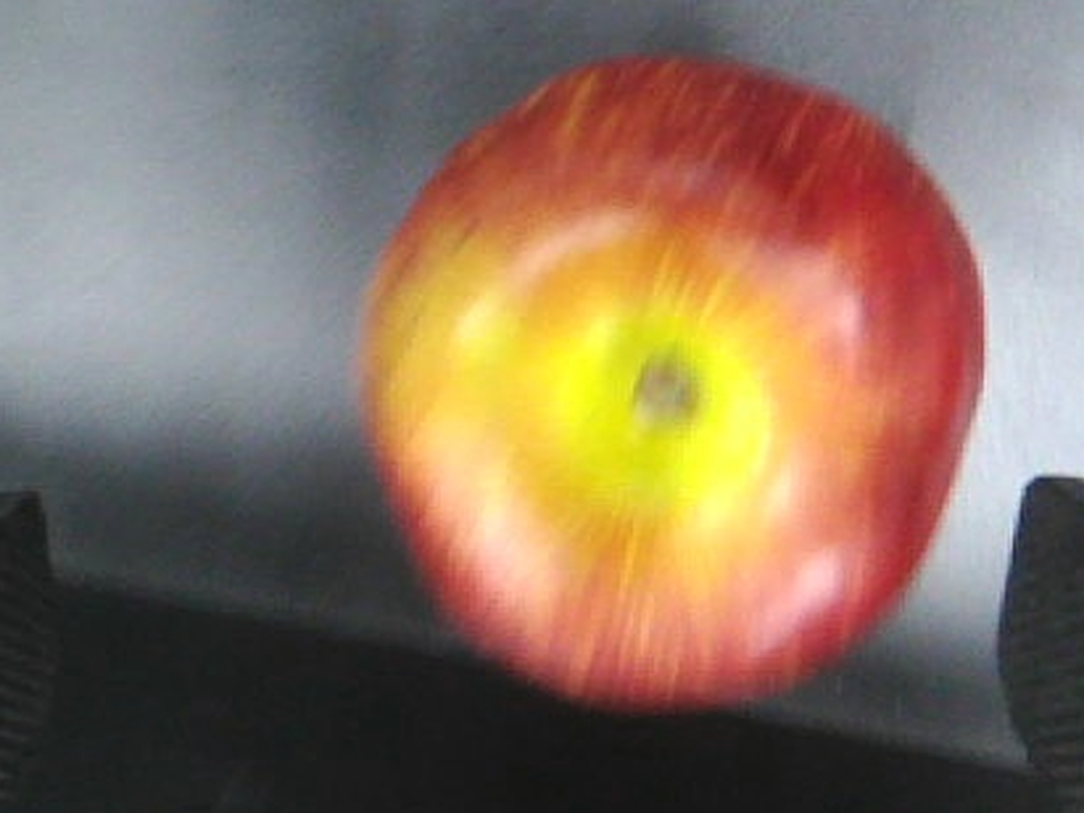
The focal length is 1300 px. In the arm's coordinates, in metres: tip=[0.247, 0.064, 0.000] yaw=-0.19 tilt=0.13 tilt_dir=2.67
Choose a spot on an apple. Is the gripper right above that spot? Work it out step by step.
Apple: pixel (673, 384)
Where the gripper would land: (550, 491)
Gap right in the image ≈ 0.012 m
Gap up in the image ≈ 0.012 m
Image right, in the arm's axes = (cos(yaw), sin(yaw)) = (cos(-0.19), sin(-0.19)) = (0.982, -0.189)
Image up, in the arm's axes = (-sin(yaw), cos(yaw)) = (0.189, 0.982)
Move = gap right × image right + gap up × image up = 0.012 × (0.982, -0.189) + 0.012 × (0.189, 0.982) = (0.014, 0.010) m
Goal = tip + move = (0.247, 0.064) + (0.014, 0.010) = (0.261, 0.074) m
Length of the move = √(0.014² + 0.010²) = 0.017 m
Lined up (within 0.02 m)? 0.017 < 0.02, so yes
